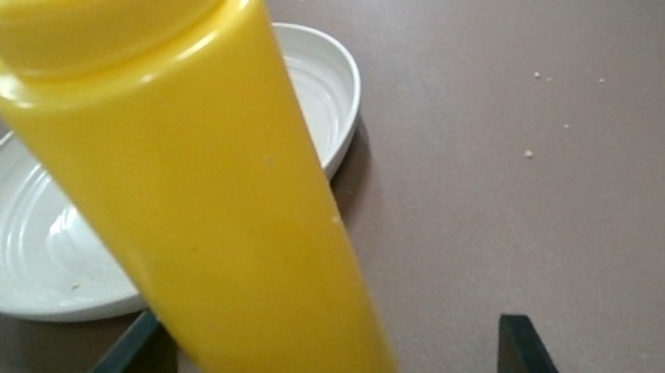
Prompt: Which half of the photo could be discarded by mistake without losing the yellow squeeze bottle located at x=139, y=75, left or right?
Response: Right

Prompt: If arms enter from the left and right edges of the photo and the nearer arm always does the grasp, should the right arm take the yellow squeeze bottle located at x=139, y=75?
Response: No

